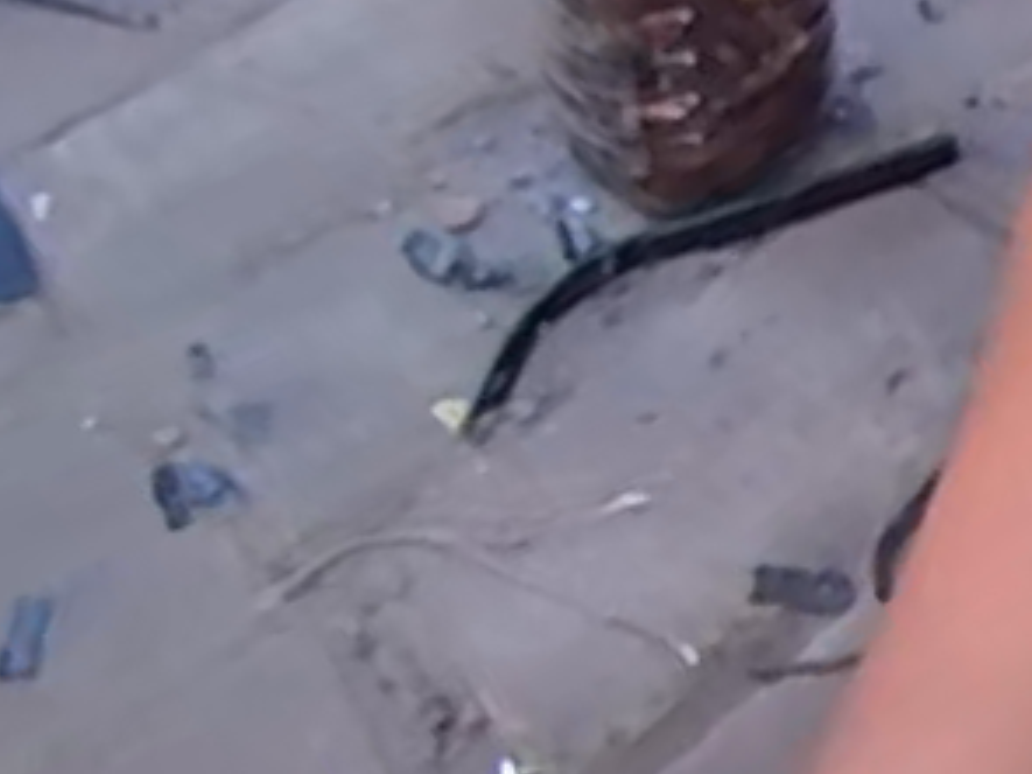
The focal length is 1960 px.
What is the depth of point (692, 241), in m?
0.633
